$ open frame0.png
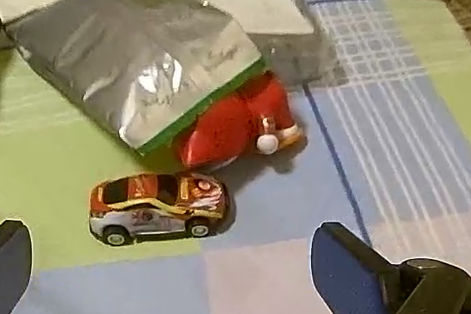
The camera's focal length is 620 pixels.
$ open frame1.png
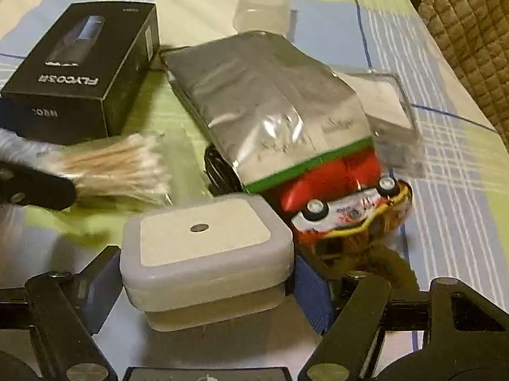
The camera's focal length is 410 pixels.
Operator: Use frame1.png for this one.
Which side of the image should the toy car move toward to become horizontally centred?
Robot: left
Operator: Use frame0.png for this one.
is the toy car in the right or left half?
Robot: left
